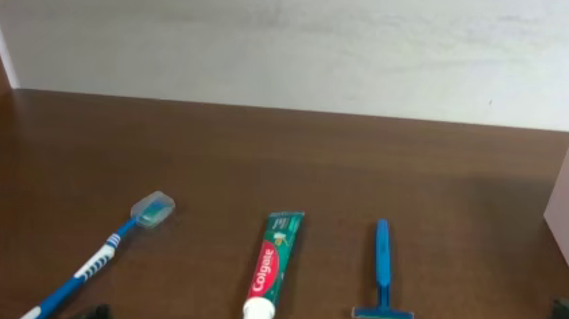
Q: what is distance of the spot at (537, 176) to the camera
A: Approximately 0.47 meters.
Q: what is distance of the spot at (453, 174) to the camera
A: Approximately 0.47 meters.
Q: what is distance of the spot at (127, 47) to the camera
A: Approximately 0.64 meters.
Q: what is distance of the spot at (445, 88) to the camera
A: Approximately 0.58 meters.
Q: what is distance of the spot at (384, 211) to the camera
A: Approximately 0.41 meters.
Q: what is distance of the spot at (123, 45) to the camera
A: Approximately 0.64 meters.
